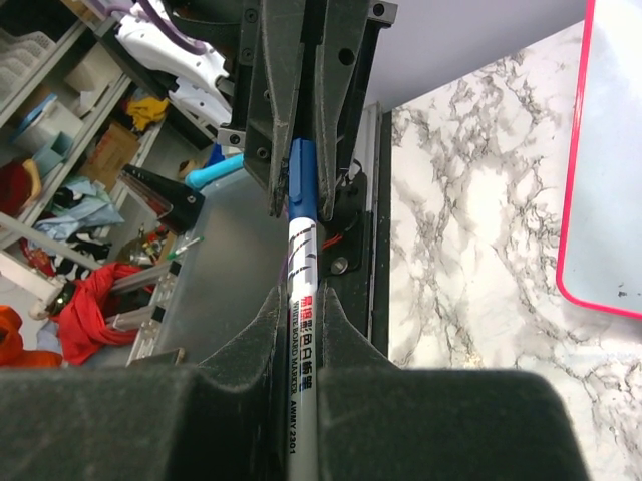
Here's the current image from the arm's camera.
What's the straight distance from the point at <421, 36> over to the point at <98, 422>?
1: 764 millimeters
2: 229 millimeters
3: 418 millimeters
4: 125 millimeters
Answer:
1
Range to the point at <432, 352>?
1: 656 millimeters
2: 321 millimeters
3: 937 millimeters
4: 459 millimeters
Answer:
4
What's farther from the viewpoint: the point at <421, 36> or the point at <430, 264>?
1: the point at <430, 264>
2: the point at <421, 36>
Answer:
2
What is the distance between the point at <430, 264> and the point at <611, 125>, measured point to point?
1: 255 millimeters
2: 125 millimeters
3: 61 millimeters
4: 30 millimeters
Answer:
1
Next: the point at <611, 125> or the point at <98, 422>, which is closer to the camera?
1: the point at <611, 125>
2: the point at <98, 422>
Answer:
2
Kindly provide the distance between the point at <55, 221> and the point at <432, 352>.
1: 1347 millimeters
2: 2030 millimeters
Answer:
2
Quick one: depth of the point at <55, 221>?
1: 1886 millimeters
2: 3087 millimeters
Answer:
1
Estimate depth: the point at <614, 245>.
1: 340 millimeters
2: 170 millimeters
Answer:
1
